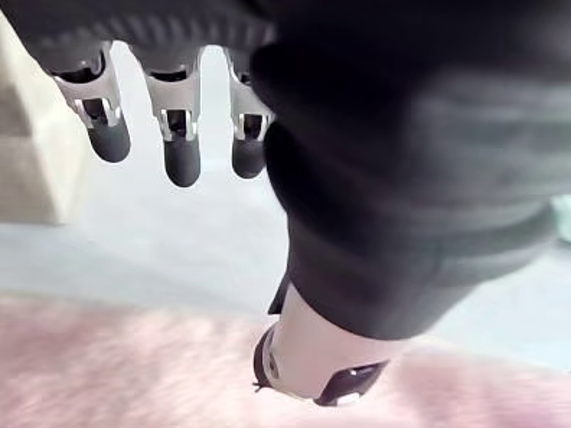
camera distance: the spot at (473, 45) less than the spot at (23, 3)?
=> yes
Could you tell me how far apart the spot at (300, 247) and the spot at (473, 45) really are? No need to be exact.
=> 4 centimetres
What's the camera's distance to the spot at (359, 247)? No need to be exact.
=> 7 centimetres
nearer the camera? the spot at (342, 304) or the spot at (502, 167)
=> the spot at (502, 167)
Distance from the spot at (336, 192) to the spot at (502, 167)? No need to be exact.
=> 2 centimetres
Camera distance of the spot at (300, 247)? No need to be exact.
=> 8 centimetres
